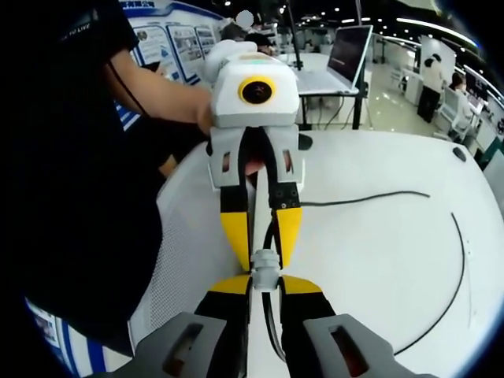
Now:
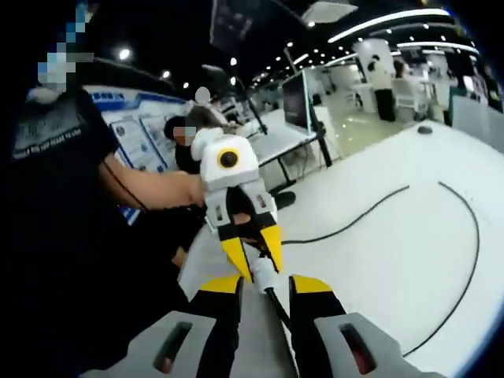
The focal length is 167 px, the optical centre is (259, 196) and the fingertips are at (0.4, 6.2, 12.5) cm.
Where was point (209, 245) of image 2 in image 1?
[202, 166]
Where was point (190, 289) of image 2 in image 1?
[168, 209]
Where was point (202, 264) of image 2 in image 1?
[188, 184]
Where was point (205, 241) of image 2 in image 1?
[199, 161]
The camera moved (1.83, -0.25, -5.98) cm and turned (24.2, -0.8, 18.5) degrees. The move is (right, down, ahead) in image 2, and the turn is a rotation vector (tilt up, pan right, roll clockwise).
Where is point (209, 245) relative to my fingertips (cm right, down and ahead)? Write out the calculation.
Same point in image 1: (202, 166)
Lens distortion: too large to triangulate
Depth by eye ≈ 35.4 cm
Right of the camera ≈ -11.2 cm
Down from the camera ≈ 11.0 cm
Offset = (right, down, depth) - fingertips = (-11.2, 11.0, 35.4) - (0.4, 6.2, 12.5) = (-11.6, 4.8, 22.9) cm
Between the fingers? no
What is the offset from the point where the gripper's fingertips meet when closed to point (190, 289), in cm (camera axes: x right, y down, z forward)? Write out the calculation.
Same point in image 1: (168, 209)
Lens distortion: too large to triangulate
Depth by eye ≈ 25.9 cm
Right of the camera ≈ -12.9 cm
Down from the camera ≈ 17.5 cm
Offset = (right, down, depth) - fingertips = (-12.9, 17.5, 25.9) - (0.4, 6.2, 12.5) = (-13.3, 11.3, 13.4) cm
Between the fingers? no
